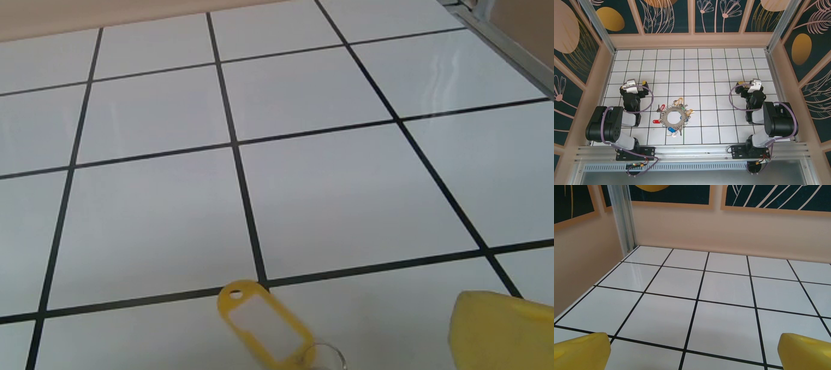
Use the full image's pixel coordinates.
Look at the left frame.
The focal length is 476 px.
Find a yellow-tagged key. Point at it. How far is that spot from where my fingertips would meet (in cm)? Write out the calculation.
Where the fingertips would meet: at (216, 320), depth ≈ 9.3 cm
Yellow-tagged key: at (270, 327), depth ≈ 19.2 cm
Ahead = object depth − fingertip depth = 19.2 − 9.3 = 9.9 cm
Right of the fingertips ≈ 2.4 cm
Down from the fingertips ≈ 3.9 cm
Straight-line distance = √(ahead² + right² + down²) = √(9.9² + 2.4² + 3.9²) = 10.9 cm
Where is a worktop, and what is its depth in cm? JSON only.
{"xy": [159, 200], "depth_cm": 25.7}
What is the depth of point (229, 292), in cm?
20.7
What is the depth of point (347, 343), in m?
0.184
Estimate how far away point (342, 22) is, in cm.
39.4
